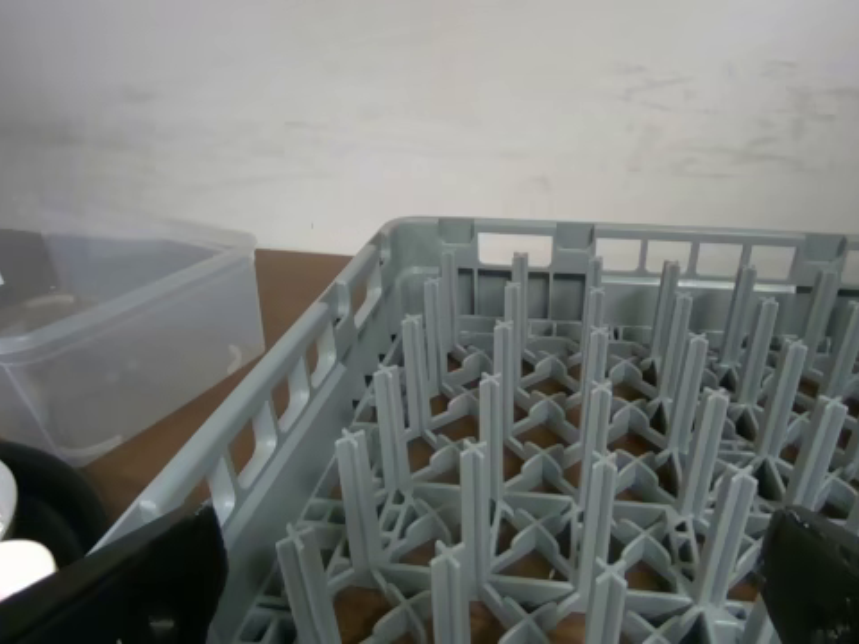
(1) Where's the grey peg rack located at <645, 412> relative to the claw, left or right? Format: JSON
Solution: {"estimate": "right"}
